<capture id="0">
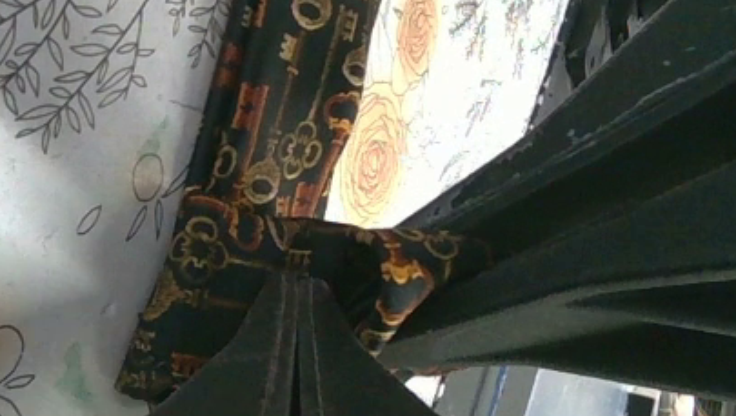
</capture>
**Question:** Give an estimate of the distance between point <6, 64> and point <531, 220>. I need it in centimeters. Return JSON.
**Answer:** {"result_cm": 8.0}

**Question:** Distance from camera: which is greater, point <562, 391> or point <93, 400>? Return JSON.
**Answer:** {"result": "point <562, 391>"}

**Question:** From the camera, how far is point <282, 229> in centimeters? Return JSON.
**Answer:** {"result_cm": 13.6}

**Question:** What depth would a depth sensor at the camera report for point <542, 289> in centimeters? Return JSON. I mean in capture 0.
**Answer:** {"result_cm": 10.8}

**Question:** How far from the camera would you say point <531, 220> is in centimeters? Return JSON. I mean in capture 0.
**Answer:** {"result_cm": 12.1}

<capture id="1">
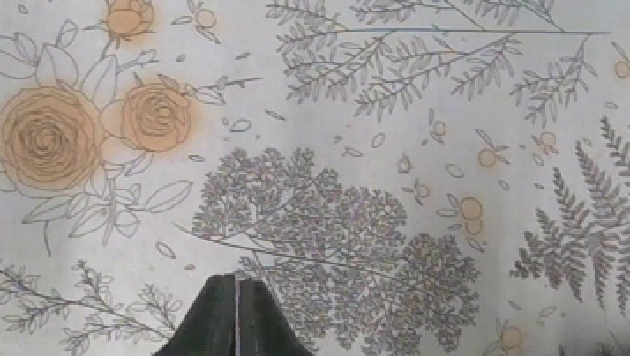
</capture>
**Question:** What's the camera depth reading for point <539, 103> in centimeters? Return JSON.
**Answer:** {"result_cm": 35.4}

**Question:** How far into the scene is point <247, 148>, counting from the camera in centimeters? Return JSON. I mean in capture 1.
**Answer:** {"result_cm": 29.9}

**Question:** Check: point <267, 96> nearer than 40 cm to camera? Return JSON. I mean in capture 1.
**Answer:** {"result": true}

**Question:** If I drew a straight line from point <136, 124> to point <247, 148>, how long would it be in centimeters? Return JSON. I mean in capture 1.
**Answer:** {"result_cm": 4.5}

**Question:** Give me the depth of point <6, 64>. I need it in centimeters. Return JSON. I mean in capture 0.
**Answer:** {"result_cm": 10.6}

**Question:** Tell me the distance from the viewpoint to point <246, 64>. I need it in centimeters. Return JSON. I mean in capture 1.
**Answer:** {"result_cm": 30.1}

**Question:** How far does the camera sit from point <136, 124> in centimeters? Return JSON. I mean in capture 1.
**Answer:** {"result_cm": 28.3}

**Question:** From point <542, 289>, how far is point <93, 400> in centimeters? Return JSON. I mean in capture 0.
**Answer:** {"result_cm": 7.7}

